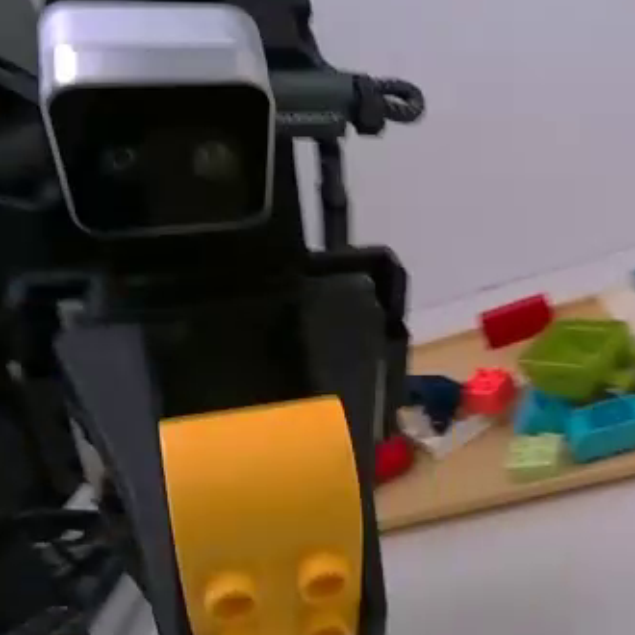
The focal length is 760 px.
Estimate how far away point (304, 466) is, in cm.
13.0
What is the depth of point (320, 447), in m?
0.132
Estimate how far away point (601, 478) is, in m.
0.471
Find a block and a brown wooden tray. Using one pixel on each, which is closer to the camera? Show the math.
Block: pixel (522, 320), depth ≈ 67.8 cm
Brown wooden tray: pixel (466, 483), depth ≈ 52.0 cm
Compare the depths: 52.0 < 67.8
Closer: brown wooden tray
